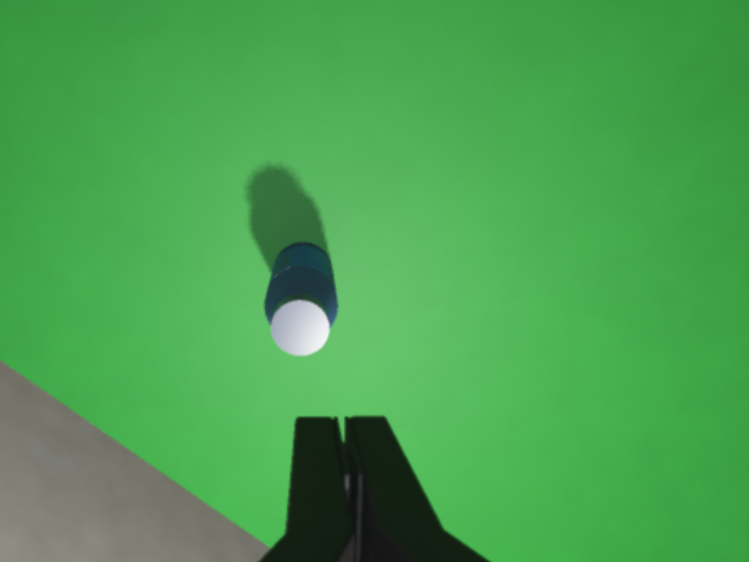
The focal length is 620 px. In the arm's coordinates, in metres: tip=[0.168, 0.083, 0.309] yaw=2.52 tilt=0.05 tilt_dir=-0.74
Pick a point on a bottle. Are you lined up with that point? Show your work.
Bottle: pixel (300, 299)
Where the gripper would land: (317, 209)
Error right in the picture ≈ -0.009 m
Error up in the picture ≈ -0.030 m
Picture right, in the arm's axes = (cos(yaw), sin(yaw)) = (cos(2.52), sin(2.52)) = (-0.813, 0.582)
Picture up, in the arm's axes = (-sin(yaw), cos(yaw)) = (-0.582, -0.813)
Move = error right × picture right + error up × picture up = -0.009 × (-0.813, 0.582) + (-0.030) × (-0.582, -0.813) = (0.025, 0.019) m
New position = tip + move = (0.168, 0.083) + (0.025, 0.019) = (0.193, 0.102) m
Length of the move = √(0.025² + 0.019²) = 0.031 m
Lined up (within 0.02 m)? 0.031 ≥ 0.02, so no
